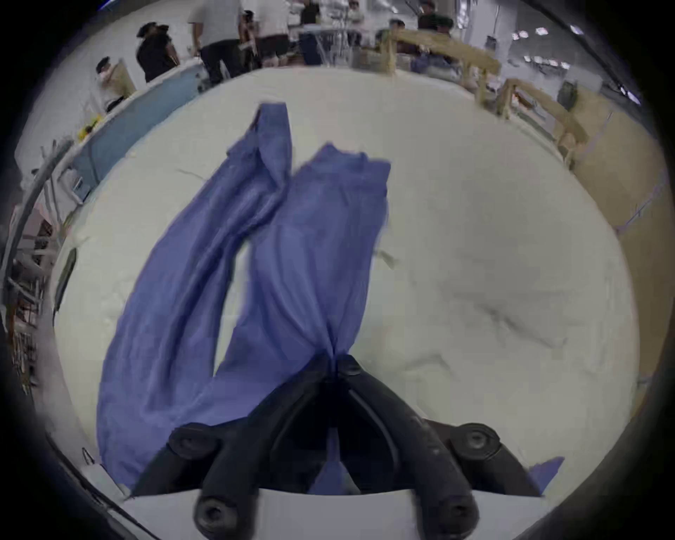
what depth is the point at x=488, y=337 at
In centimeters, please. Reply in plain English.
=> Looking through the camera, the point at x=488, y=337 is about 13cm away.
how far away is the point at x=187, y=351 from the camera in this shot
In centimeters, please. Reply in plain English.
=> From the lens, the point at x=187, y=351 is about 17cm away.
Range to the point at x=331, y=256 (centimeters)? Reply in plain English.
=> Measured from the camera, the point at x=331, y=256 is 19cm away.
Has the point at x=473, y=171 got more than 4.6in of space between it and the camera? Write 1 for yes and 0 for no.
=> 1
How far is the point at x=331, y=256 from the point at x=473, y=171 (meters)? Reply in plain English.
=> The actual distance between the point at x=331, y=256 and the point at x=473, y=171 is close to 0.24m.
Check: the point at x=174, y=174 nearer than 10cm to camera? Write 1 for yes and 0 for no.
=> 0
